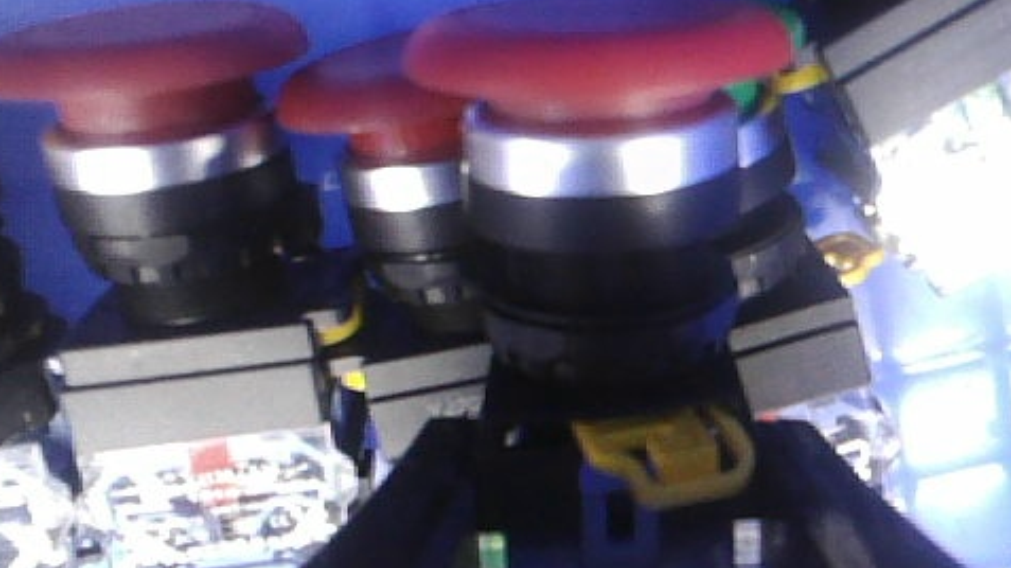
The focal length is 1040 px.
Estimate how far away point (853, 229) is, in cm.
16.4
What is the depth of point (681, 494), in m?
0.101
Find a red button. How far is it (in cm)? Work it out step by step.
Pixel: (581, 58)
Opposite edges: (405, 64), (791, 52)
Span in the image = √((791 - 405)² + (64 - 52)²) = 386 px
Actual span ≈ 4.0 cm
Distance from the camera = focal length · actual span / span in the image = 1040 · 4.0 / 386 = 10.8 cm
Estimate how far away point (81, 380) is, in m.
0.134
